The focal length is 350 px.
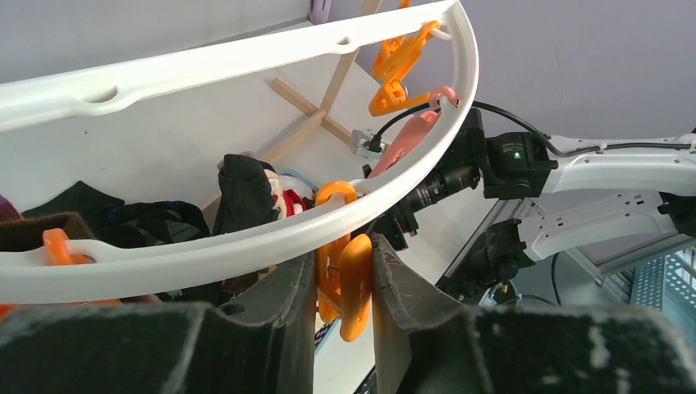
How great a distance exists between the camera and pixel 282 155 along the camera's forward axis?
2.266 feet

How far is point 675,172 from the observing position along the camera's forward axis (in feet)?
1.324

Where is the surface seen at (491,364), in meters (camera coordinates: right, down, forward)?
(0.014, 0.016, 0.033)

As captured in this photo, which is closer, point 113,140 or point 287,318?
point 287,318

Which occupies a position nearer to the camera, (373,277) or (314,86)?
(373,277)

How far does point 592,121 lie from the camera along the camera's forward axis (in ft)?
2.379

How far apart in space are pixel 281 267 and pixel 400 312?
0.149 ft

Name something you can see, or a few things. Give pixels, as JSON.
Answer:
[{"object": "hanger", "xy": [205, 250]}]

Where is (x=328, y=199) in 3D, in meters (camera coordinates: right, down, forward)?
(-0.007, 0.000, 0.111)

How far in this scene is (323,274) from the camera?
0.125m

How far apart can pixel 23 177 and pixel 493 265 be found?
0.761 m

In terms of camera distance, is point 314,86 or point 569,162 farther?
point 314,86

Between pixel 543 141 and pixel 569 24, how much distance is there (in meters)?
0.389

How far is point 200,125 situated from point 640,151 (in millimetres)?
689

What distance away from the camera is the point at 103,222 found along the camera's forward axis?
1.609 ft

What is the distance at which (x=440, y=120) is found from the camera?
0.512 feet

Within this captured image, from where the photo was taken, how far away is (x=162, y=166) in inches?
23.77

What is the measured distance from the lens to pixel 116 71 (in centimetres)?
11.7
